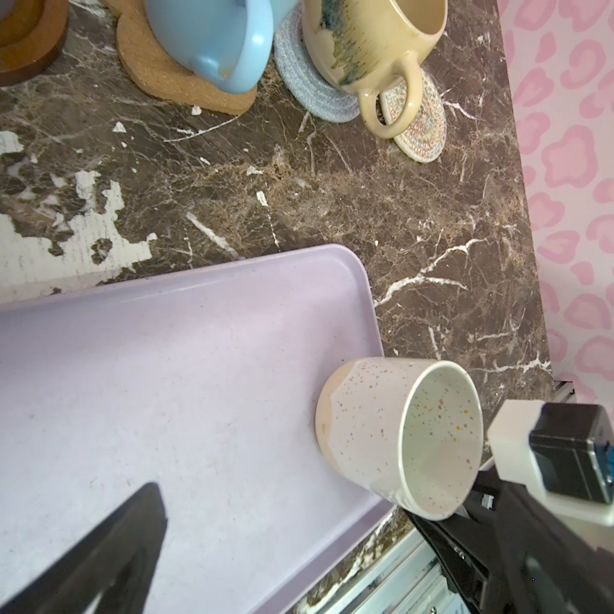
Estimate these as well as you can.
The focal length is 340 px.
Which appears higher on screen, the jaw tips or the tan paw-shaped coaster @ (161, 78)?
The tan paw-shaped coaster @ (161, 78)

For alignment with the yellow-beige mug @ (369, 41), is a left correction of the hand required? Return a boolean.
False

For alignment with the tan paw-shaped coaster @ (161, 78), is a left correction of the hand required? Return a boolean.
True

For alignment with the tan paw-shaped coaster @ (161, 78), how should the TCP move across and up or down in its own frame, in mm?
102 mm to the left; 111 mm up

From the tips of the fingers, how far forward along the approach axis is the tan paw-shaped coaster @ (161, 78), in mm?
~194 mm

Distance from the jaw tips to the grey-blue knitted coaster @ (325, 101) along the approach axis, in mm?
~280 mm

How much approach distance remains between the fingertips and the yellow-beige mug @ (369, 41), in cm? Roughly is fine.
~23 cm

